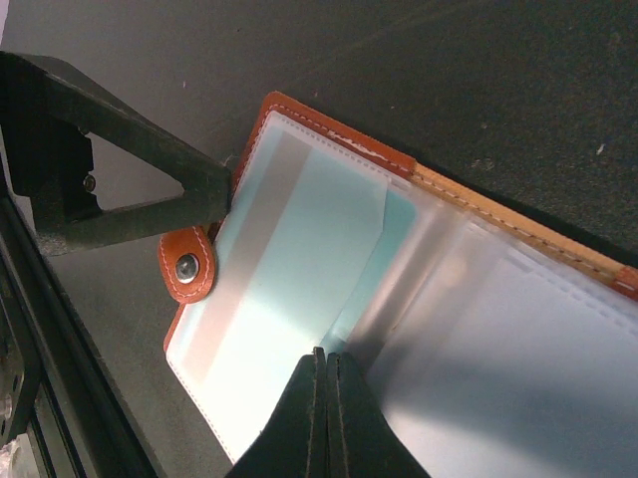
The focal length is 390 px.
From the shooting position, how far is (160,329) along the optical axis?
159 mm

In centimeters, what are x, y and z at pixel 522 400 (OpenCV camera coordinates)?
(3.7, 2.9, 6.9)

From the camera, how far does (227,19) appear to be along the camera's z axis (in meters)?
0.148

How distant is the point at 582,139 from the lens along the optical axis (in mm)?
71

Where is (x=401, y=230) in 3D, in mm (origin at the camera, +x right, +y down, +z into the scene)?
(19, -2, 86)

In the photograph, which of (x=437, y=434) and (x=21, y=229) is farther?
(x=21, y=229)

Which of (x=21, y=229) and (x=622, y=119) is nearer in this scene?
(x=622, y=119)

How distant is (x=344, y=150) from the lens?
0.097m

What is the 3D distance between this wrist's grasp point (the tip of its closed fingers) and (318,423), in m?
0.029

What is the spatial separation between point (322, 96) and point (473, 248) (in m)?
0.063

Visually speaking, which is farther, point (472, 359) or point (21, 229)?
point (21, 229)

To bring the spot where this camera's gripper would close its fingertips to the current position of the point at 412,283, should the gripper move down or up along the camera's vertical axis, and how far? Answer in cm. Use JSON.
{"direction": "up", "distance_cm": 2.4}

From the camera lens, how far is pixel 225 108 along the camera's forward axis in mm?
143

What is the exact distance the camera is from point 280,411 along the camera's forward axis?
2.58 inches

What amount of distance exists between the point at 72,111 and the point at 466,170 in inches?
4.40

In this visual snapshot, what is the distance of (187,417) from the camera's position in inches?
5.58

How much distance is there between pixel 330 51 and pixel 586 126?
7.0cm

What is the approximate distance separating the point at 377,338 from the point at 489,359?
0.024 metres

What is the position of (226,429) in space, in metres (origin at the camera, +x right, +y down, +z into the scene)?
(-0.026, 0.056, 0.116)

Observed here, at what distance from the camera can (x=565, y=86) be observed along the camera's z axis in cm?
7.3

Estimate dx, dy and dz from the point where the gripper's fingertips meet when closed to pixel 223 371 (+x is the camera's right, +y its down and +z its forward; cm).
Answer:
(-3.0, 0.6, 2.1)

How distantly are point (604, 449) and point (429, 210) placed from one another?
50mm

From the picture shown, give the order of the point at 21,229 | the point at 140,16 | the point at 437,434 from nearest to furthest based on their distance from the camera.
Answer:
the point at 437,434 → the point at 140,16 → the point at 21,229

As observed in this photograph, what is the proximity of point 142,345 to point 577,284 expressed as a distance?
162mm

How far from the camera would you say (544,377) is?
0.219ft

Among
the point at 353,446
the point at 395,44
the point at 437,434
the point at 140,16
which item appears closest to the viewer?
the point at 353,446

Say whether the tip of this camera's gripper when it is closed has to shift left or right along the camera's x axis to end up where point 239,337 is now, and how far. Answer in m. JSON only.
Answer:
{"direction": "left", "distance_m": 0.025}
